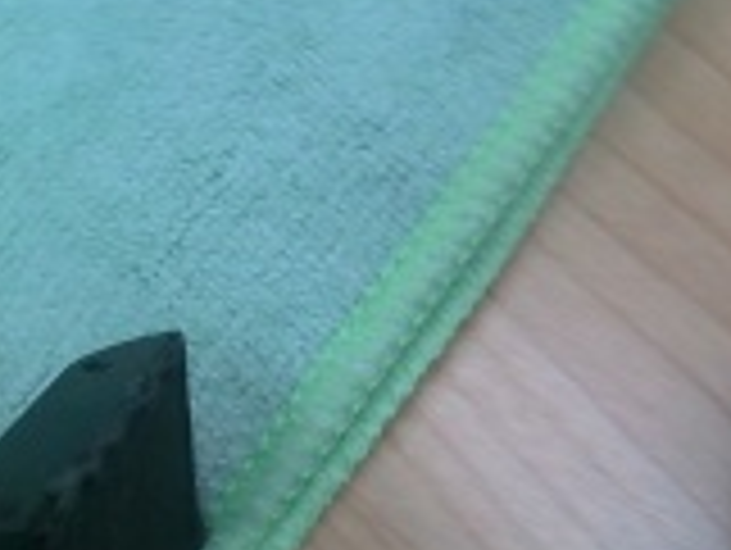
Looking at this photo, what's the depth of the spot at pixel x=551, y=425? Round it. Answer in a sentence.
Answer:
Judging by eye, the spot at pixel x=551, y=425 is 0.11 m from the camera.
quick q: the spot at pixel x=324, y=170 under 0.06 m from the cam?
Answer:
nope
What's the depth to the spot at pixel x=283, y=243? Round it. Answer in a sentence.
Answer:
From the viewpoint of this photo, the spot at pixel x=283, y=243 is 0.11 m away.
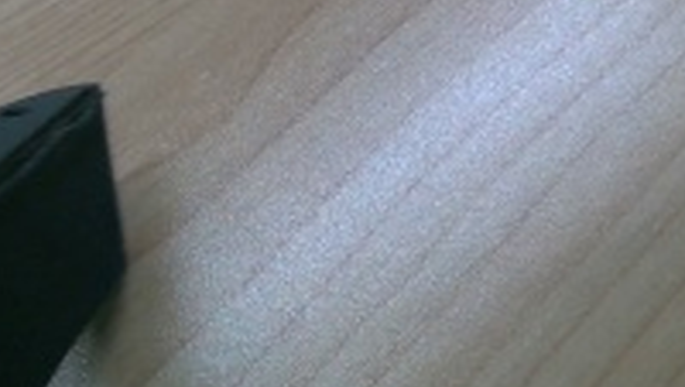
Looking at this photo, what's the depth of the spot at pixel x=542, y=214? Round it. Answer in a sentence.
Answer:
Judging by eye, the spot at pixel x=542, y=214 is 0.10 m from the camera.
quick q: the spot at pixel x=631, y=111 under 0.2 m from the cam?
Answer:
yep
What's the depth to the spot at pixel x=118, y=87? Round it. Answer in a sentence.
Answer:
From the viewpoint of this photo, the spot at pixel x=118, y=87 is 0.11 m away.
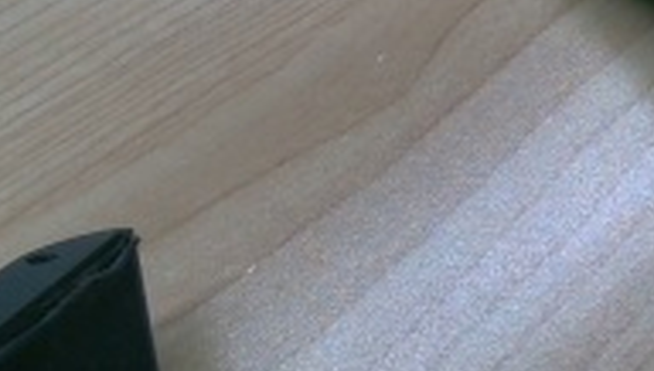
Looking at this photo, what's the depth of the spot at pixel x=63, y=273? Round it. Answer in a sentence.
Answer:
Judging by eye, the spot at pixel x=63, y=273 is 0.08 m from the camera.
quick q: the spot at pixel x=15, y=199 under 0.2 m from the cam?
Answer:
yep
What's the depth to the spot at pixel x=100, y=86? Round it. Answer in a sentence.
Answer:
From the viewpoint of this photo, the spot at pixel x=100, y=86 is 0.13 m away.
